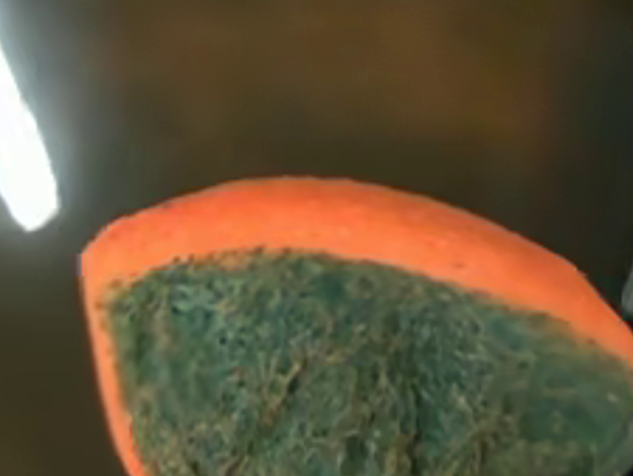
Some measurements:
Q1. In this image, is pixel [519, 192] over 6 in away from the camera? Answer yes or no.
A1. Yes

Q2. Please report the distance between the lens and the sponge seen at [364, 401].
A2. ~7.3 cm

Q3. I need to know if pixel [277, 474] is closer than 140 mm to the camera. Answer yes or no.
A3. Yes

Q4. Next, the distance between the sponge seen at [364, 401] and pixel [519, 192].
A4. ~13.0 cm

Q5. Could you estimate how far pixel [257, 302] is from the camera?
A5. ~7.3 cm

